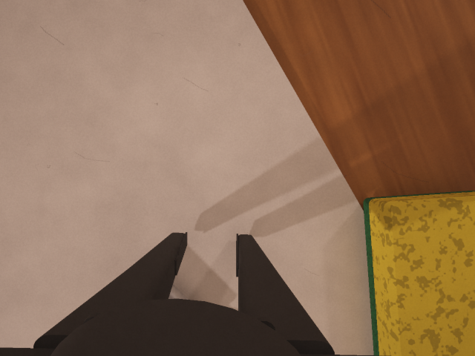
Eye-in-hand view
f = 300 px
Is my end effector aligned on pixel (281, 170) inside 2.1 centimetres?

no

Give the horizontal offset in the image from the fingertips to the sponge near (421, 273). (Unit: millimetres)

Maybe 91 millimetres to the right.

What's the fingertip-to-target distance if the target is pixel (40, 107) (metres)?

That's about 0.114 metres.

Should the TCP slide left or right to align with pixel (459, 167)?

Right for pixel (459, 167).

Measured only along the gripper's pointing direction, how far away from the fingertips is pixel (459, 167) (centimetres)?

1.0 centimetres.

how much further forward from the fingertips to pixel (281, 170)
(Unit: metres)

0.011 metres forward.

